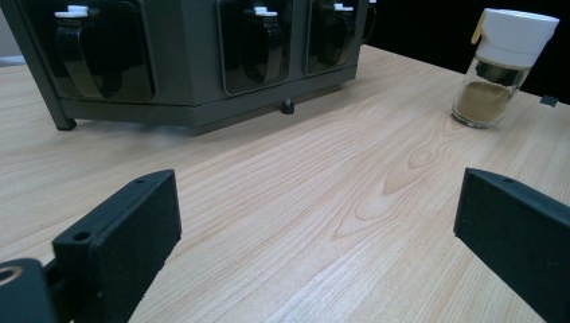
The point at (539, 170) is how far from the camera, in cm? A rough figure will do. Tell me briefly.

From where the picture was taken, the point at (539, 170) is about 31 centimetres away.

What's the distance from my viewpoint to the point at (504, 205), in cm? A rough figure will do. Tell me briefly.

Seen from the camera, the point at (504, 205) lies at a depth of 8 centimetres.

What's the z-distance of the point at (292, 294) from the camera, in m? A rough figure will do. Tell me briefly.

Relative to the camera, the point at (292, 294) sits at a depth of 0.17 metres.

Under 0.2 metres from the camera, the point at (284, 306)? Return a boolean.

true

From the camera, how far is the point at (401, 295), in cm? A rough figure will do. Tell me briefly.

From where the picture was taken, the point at (401, 295) is about 18 centimetres away.

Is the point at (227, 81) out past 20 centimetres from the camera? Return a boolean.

true

